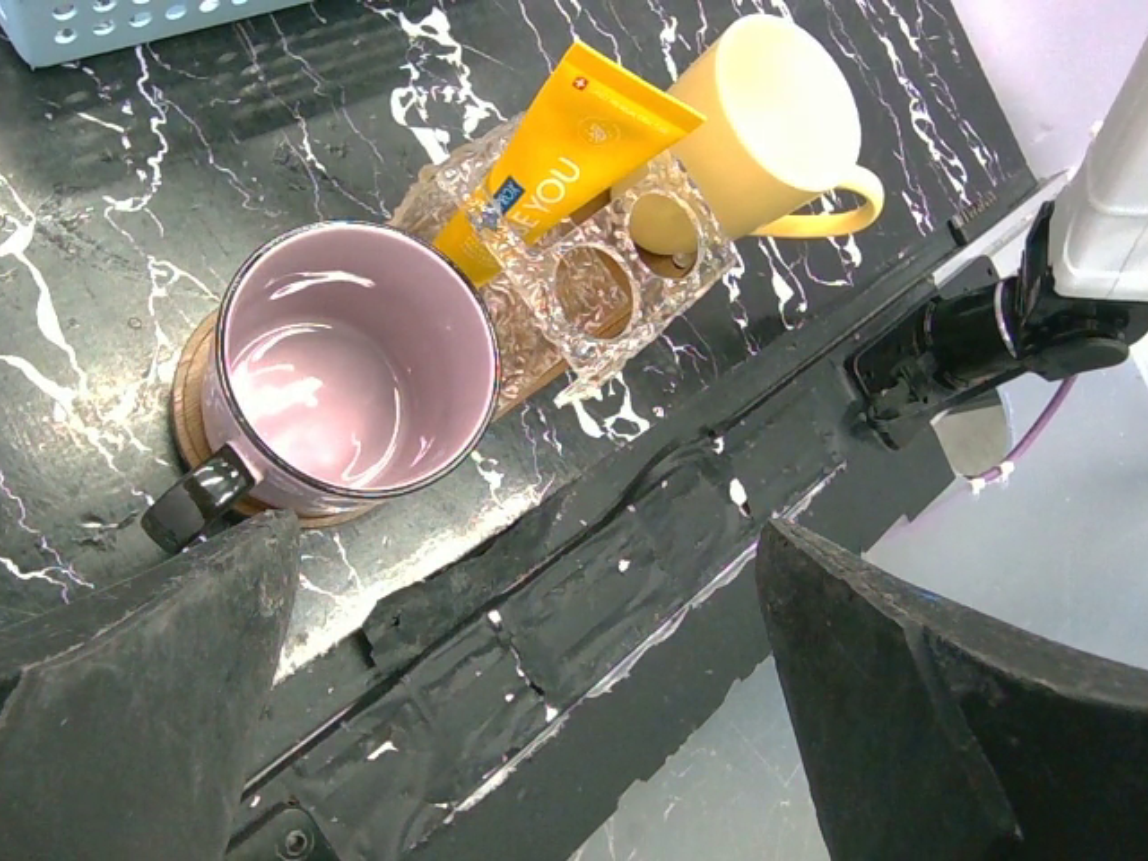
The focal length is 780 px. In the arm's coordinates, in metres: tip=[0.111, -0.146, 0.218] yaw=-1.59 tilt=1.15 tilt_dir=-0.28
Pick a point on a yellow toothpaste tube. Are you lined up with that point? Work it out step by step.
Yellow toothpaste tube: at (600, 124)
Spot straight below the gripper: (291, 566)
Error right in the image ≈ 0.050 m
Error up in the image ≈ 0.129 m
Image right, in the arm's axes = (cos(yaw), sin(yaw)) = (cos(-1.59), sin(-1.59)) = (-0.019, -1.000)
Image up, in the arm's axes = (-sin(yaw), cos(yaw)) = (1.000, -0.019)
Move = error right * image right + error up * image up = 0.050 * (-0.019, -1.000) + 0.129 * (1.000, -0.019) = (0.128, -0.052) m
Target = tip + move = (0.111, -0.146) + (0.128, -0.052) = (0.239, -0.198) m
Distance to move = sqrt(0.128^2 + (-0.052)^2) = 0.138 m
Lined up (within 0.02 m)? 0.138 >= 0.02, so no
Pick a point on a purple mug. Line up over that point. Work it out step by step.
Purple mug: at (352, 368)
Spot straight below the gripper: (291, 566)
Error right in the image ≈ 0.011 m
Error up in the image ≈ 0.077 m
Image right, in the arm's axes = (cos(yaw), sin(yaw)) = (cos(-1.59), sin(-1.59)) = (-0.019, -1.000)
Image up, in the arm's axes = (-sin(yaw), cos(yaw)) = (1.000, -0.019)
Move = error right * image right + error up * image up = 0.011 * (-0.019, -1.000) + 0.077 * (1.000, -0.019) = (0.077, -0.012) m
Target = tip + move = (0.111, -0.146) + (0.077, -0.012) = (0.188, -0.158) m
Distance to move = sqrt(0.077^2 + (-0.012)^2) = 0.078 m
Lined up before the move (within 0.02 m)? 0.078 >= 0.02, so no
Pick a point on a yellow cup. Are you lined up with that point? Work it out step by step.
Yellow cup: at (770, 153)
Spot straight below the gripper: (291, 566)
Error right in the image ≈ 0.152 m
Error up in the image ≈ 0.164 m
Image right, in the arm's axes = (cos(yaw), sin(yaw)) = (cos(-1.59), sin(-1.59)) = (-0.019, -1.000)
Image up, in the arm's axes = (-sin(yaw), cos(yaw)) = (1.000, -0.019)
Move = error right * image right + error up * image up = 0.152 * (-0.019, -1.000) + 0.164 * (1.000, -0.019) = (0.161, -0.155) m
Target = tip + move = (0.111, -0.146) + (0.161, -0.155) = (0.272, -0.301) m
Distance to move = sqrt(0.161^2 + (-0.155)^2) = 0.223 m
Lined up (within 0.02 m)? 0.223 >= 0.02, so no
